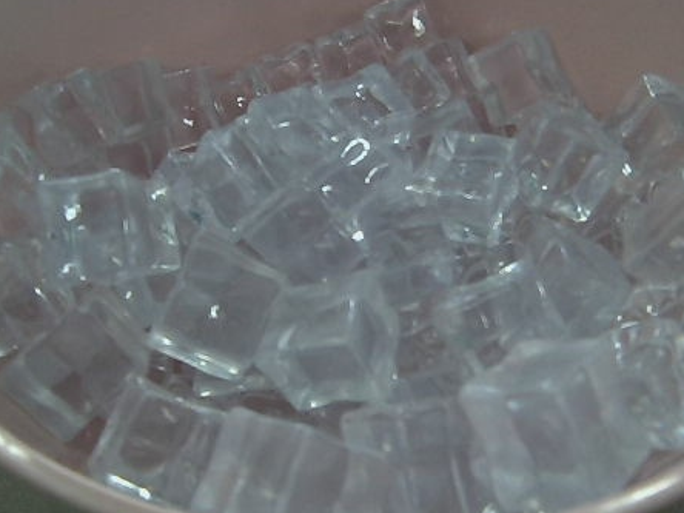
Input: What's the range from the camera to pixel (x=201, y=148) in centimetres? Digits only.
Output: 18.7
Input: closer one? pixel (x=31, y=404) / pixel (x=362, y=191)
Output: pixel (x=31, y=404)
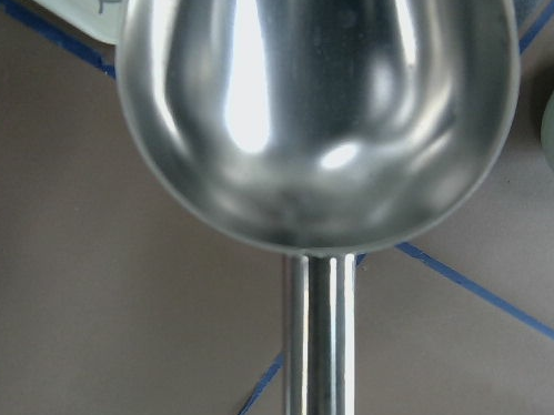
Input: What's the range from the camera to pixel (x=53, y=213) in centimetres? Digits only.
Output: 38.7
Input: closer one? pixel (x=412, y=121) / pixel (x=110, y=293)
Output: pixel (x=412, y=121)
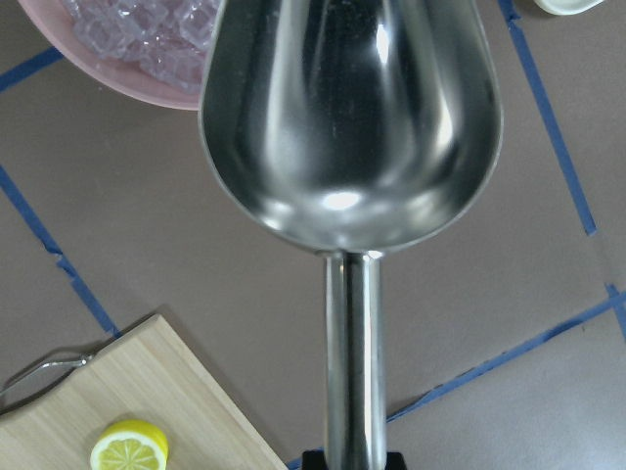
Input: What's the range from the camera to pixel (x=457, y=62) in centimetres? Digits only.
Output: 13.9
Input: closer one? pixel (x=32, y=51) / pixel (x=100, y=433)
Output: pixel (x=32, y=51)
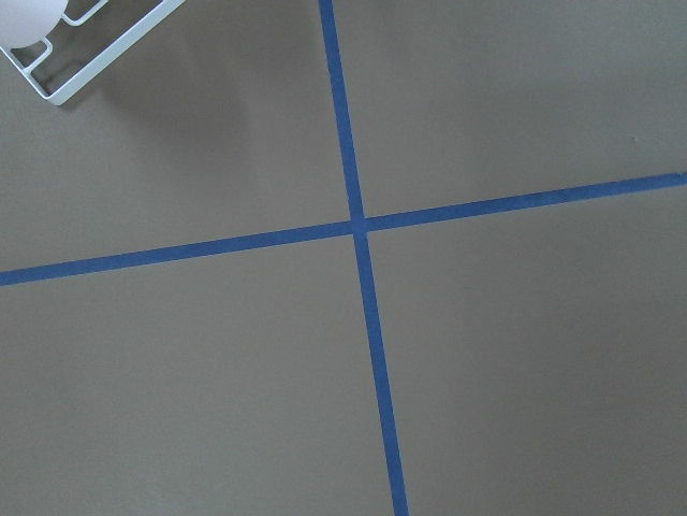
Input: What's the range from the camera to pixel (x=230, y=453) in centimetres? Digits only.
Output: 35.6
